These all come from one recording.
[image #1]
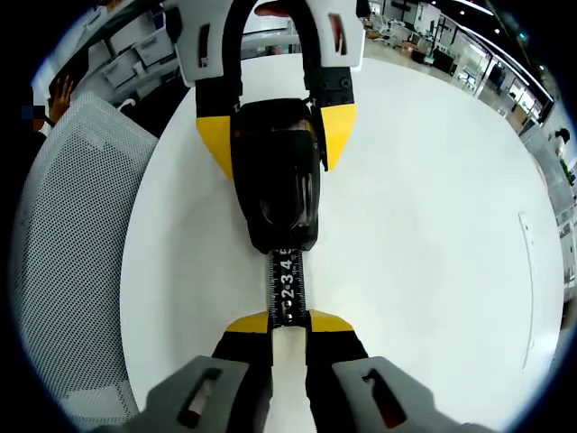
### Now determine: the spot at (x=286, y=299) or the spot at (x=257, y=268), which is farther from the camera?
the spot at (x=257, y=268)

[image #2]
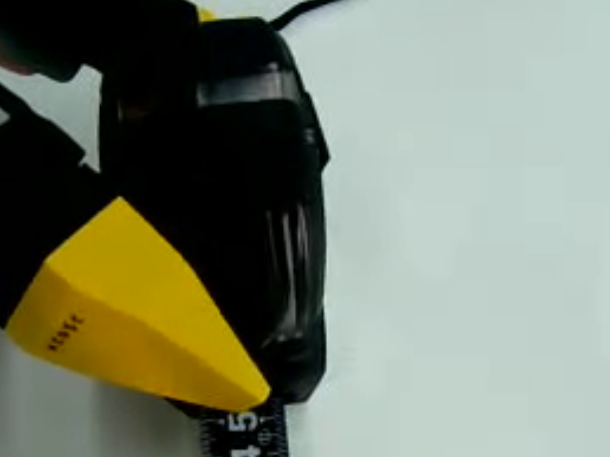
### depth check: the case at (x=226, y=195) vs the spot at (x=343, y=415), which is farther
the spot at (x=343, y=415)

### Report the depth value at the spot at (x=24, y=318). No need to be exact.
3 inches

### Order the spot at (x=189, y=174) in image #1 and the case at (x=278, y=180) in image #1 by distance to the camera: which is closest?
the case at (x=278, y=180) in image #1

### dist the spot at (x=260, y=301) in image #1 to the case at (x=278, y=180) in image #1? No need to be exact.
3 inches

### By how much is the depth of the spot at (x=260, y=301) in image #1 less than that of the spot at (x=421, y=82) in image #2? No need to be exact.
4 inches

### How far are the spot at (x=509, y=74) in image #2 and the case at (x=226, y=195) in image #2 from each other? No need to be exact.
8 inches

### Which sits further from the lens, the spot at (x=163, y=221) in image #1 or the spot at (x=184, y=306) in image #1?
the spot at (x=163, y=221) in image #1

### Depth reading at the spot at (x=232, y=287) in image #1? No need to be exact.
5 inches

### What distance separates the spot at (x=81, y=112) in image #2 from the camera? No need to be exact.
8 inches

